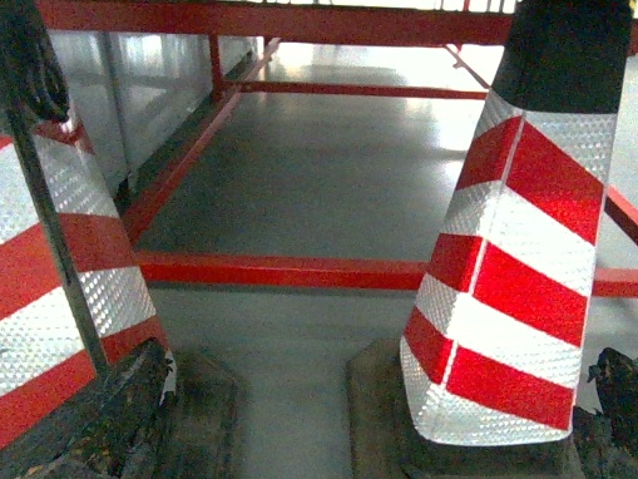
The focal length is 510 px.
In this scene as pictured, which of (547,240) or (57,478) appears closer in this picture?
(57,478)

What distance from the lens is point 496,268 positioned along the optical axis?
52.6 centimetres

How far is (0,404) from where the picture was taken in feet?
1.60

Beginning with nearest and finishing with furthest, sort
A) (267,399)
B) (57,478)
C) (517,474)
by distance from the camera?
1. (57,478)
2. (517,474)
3. (267,399)

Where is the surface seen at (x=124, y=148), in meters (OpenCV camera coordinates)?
(-0.485, -0.228, 1.299)

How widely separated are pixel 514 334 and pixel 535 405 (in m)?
0.11

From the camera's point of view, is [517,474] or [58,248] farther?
[517,474]

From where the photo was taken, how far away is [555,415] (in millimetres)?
606

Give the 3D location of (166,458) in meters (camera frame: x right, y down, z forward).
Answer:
(-0.190, 0.274, 0.634)

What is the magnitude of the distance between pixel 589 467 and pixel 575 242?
46.4cm

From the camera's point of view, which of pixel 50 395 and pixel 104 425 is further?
pixel 50 395

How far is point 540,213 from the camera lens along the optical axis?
19.73 inches

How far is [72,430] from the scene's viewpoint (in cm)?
7.4

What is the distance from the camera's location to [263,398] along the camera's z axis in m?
0.81

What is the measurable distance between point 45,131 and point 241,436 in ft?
1.68

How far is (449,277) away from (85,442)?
0.55 m

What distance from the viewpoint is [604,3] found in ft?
1.42

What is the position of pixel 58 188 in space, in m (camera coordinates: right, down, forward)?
(-0.222, -0.043, 0.443)

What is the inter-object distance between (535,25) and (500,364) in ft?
1.18

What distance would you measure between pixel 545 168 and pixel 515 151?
3.5 centimetres

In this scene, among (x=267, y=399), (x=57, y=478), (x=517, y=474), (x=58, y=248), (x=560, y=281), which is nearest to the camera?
(x=57, y=478)

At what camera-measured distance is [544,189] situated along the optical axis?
0.49 m

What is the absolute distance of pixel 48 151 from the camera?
0.43 metres
